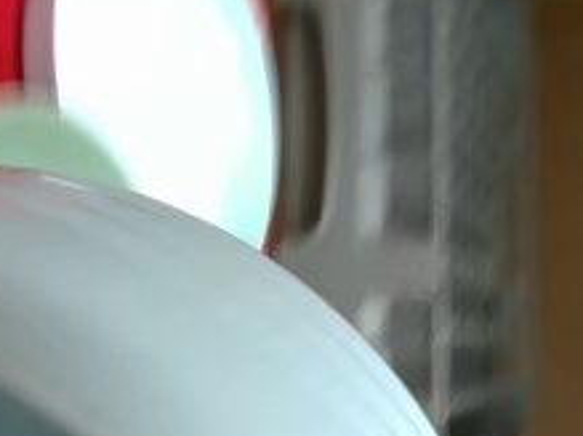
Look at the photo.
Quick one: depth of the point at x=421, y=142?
~51.9 cm.
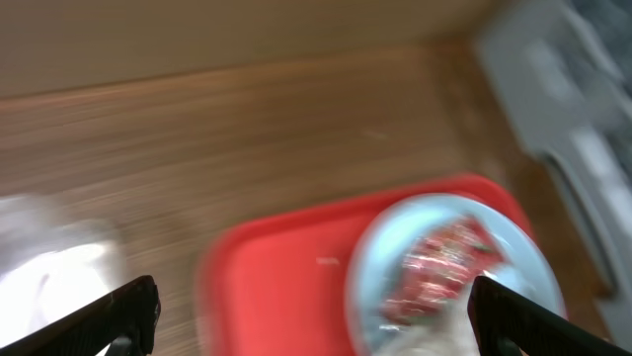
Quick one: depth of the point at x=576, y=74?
~28.7 cm.
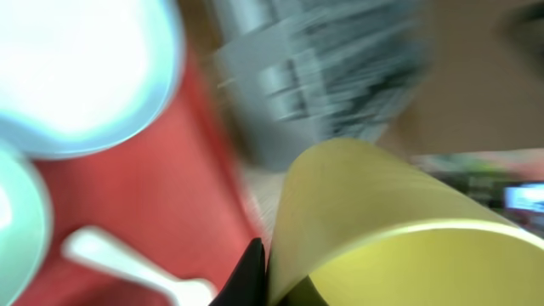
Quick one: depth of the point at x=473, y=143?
~77.1 cm.
